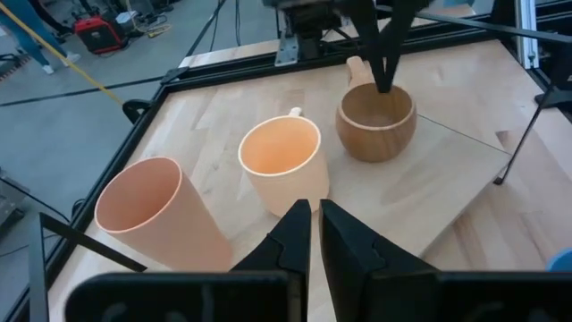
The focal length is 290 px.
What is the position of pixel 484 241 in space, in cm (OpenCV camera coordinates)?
(21.2, 8.4, 31.0)

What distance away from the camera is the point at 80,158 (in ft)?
7.038

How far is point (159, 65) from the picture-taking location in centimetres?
304.1

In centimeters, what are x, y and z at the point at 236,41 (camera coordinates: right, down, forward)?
(-54.9, -129.0, 304.8)

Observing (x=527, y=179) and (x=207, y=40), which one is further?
(x=207, y=40)

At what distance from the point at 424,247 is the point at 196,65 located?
27.94 inches

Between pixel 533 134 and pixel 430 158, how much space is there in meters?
0.169

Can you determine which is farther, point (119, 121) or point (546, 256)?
point (119, 121)

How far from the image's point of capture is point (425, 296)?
0.126 feet

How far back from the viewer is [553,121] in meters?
0.394

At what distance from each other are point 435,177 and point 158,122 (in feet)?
1.811

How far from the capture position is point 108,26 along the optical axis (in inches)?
138.05

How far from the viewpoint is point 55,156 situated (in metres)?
2.249

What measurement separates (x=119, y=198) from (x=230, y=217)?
5.31 inches

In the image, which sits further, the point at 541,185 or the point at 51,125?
the point at 51,125

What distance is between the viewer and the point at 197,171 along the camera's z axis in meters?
0.495

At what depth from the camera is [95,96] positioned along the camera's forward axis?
9.400ft

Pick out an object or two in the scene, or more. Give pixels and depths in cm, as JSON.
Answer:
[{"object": "tan mug", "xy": [377, 121], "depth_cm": 37.8}]
